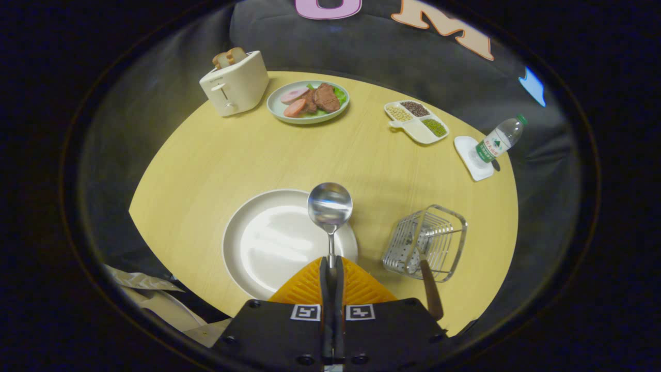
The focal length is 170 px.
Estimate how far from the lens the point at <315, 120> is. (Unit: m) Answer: 0.332 metres.
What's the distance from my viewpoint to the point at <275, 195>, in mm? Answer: 261 millimetres.
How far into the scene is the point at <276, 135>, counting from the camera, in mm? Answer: 340 millimetres.
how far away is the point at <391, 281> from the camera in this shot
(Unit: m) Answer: 0.231 metres.
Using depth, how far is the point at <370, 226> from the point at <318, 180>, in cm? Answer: 12.7 centimetres.
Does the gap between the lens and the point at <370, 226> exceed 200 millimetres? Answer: Yes.
